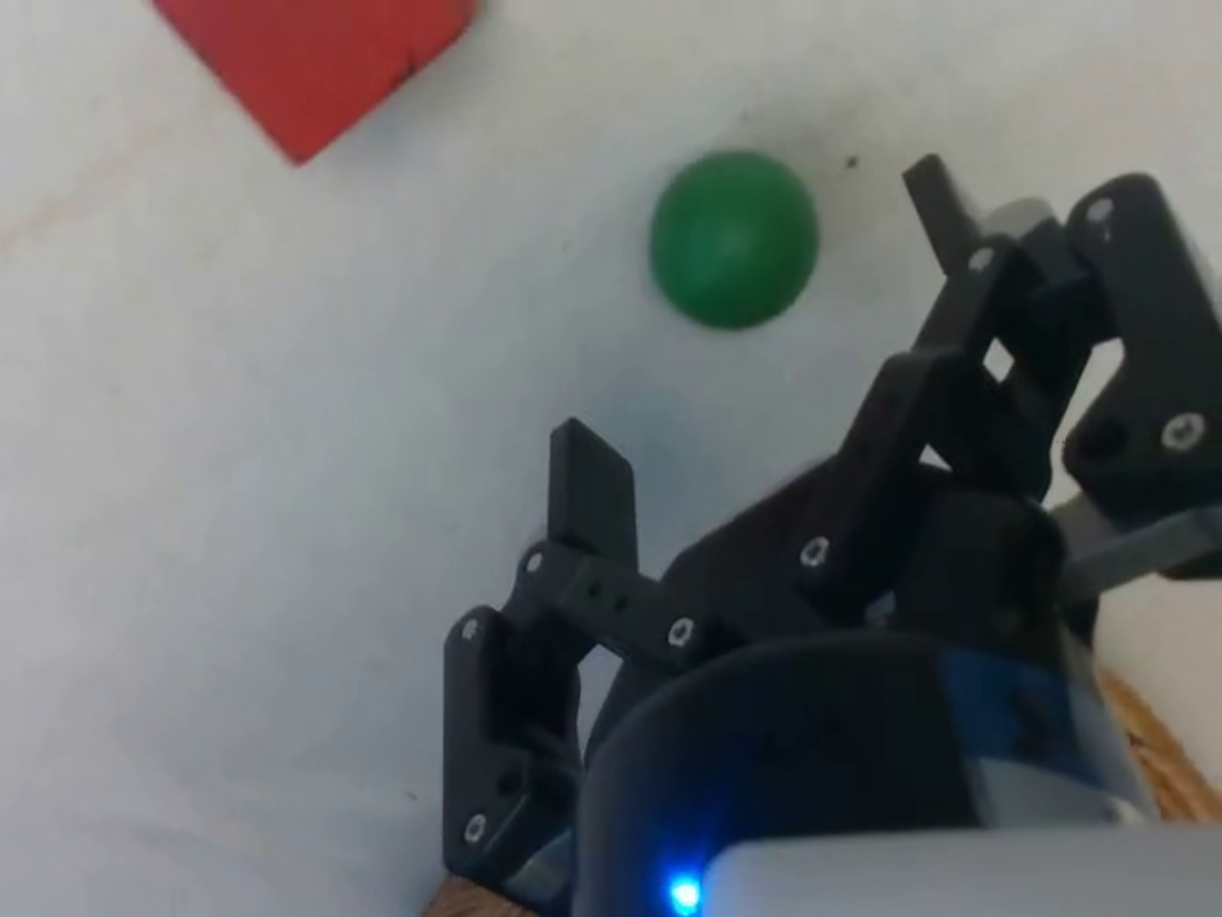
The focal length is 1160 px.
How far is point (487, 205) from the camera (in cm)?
31.5
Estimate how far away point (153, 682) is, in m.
0.42
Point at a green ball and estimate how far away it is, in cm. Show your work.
Position in the image: (732, 237)
Endpoints: (734, 149), (734, 329)
Size in the image = 329 - 149 = 180 px
True size ~ 4.3 cm
Distance = focal length * true size / size in the image = 1160 * 4.3 / 180 = 27.7 cm
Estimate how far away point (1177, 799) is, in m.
0.36
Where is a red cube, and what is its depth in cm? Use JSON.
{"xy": [316, 58], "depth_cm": 24.4}
